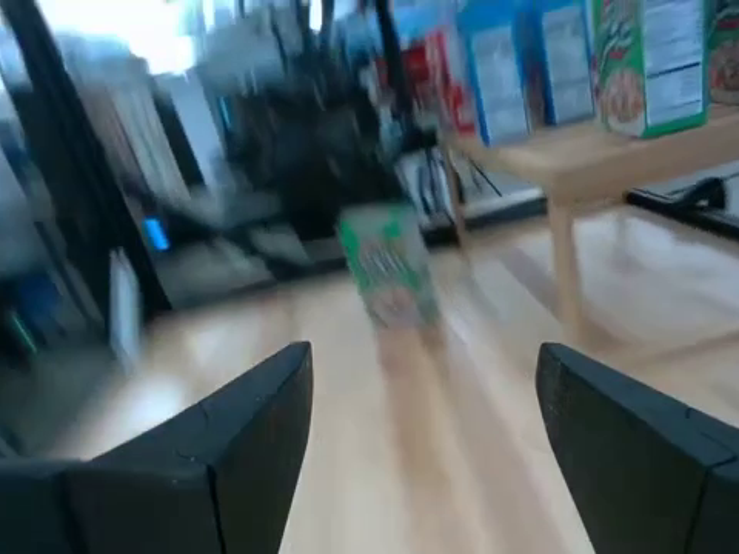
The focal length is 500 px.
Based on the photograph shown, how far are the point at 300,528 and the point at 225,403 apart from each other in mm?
291

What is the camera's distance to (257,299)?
2.499 ft

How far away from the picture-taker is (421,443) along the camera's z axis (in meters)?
0.370

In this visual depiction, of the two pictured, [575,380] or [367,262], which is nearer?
[575,380]

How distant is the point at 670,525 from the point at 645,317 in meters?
0.439

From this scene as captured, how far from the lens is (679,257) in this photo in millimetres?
535

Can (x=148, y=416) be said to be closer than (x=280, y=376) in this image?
No

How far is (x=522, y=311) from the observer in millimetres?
513

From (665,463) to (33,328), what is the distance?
97.8 centimetres

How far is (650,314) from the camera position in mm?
448

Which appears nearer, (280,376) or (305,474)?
(280,376)

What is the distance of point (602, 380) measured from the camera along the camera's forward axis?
0.083 m

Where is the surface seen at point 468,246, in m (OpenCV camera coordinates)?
(0.148, -0.044, 0.736)

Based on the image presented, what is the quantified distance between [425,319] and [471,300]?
0.194ft

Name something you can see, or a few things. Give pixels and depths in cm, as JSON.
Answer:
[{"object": "box", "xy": [391, 268], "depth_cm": 54.1}]

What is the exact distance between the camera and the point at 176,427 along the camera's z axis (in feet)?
0.221

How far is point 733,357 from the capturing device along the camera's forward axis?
35.9 cm

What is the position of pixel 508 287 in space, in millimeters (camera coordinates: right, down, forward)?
(163, 12, 576)
